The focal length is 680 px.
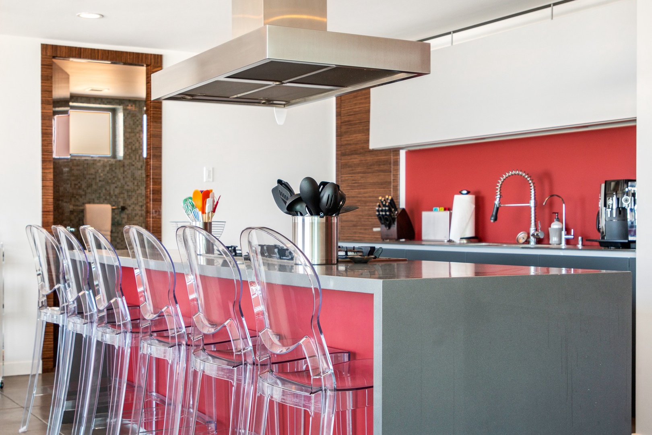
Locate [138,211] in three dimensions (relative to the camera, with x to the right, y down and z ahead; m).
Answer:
(-1.77, -0.06, 6.44)

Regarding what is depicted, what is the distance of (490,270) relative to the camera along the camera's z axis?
2.22m

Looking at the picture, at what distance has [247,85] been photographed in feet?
10.4

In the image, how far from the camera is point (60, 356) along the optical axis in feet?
11.1

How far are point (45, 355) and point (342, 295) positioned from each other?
343 centimetres

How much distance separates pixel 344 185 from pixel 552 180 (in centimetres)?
191

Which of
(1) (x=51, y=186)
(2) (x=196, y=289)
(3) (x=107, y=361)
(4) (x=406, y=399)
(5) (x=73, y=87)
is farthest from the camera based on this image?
(5) (x=73, y=87)

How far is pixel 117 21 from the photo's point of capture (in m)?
4.42

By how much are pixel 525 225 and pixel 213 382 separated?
101 inches

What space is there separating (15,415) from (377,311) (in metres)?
2.69

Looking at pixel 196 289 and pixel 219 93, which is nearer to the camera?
pixel 196 289

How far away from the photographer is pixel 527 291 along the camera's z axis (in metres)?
2.01

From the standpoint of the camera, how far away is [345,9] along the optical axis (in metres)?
4.11

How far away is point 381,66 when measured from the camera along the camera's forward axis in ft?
8.77

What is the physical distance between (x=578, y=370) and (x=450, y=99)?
8.72 ft

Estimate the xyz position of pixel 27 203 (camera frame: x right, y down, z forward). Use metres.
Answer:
(-2.08, -0.10, 4.75)

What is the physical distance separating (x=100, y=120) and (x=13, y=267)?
7.24 feet

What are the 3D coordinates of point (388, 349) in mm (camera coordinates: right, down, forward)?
(161, 341, 1769)

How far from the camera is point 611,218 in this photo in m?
3.59

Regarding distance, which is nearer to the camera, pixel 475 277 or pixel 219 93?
pixel 475 277

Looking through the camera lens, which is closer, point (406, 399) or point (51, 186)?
point (406, 399)

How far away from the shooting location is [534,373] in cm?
204

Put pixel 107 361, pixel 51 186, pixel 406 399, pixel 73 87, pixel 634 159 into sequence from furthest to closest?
pixel 73 87, pixel 51 186, pixel 634 159, pixel 107 361, pixel 406 399
